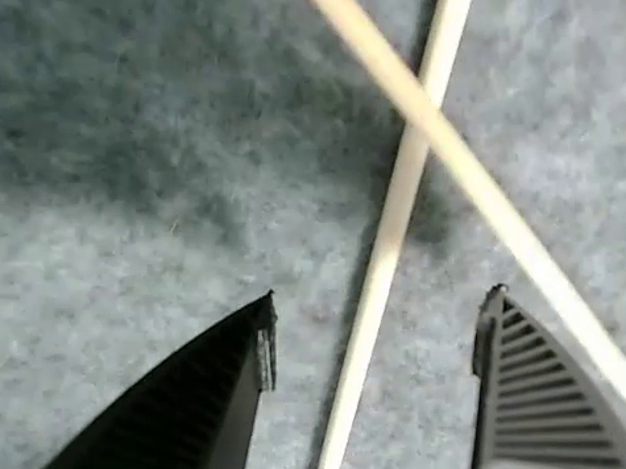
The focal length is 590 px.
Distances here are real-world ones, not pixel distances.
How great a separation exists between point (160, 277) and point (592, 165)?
0.310 ft

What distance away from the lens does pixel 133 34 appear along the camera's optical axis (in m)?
0.110

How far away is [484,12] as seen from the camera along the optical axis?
109 mm

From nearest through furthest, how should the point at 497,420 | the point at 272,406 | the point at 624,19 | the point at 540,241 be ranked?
the point at 497,420
the point at 624,19
the point at 540,241
the point at 272,406

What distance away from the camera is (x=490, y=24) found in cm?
10.9

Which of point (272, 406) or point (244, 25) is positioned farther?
point (272, 406)

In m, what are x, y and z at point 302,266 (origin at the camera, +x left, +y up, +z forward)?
(0.002, -0.007, 0.132)

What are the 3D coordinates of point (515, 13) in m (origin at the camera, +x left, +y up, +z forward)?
(-0.037, 0.040, 0.109)

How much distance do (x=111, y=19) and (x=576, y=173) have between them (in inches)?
3.76

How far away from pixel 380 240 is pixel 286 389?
0.153ft

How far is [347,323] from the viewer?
0.456 ft

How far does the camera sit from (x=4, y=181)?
0.401ft

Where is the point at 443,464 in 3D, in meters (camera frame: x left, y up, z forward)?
(-0.034, -0.061, 0.159)

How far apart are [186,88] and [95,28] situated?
0.063ft

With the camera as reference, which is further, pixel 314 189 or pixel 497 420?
pixel 314 189

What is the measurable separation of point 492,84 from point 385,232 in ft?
0.121

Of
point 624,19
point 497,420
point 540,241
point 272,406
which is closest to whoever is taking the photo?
point 497,420

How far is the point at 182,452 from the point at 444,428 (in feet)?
0.283

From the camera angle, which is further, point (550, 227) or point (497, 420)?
point (550, 227)

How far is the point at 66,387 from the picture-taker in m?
0.146

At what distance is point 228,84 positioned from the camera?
0.377ft

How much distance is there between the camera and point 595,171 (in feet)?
0.399

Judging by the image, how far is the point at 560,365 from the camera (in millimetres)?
98
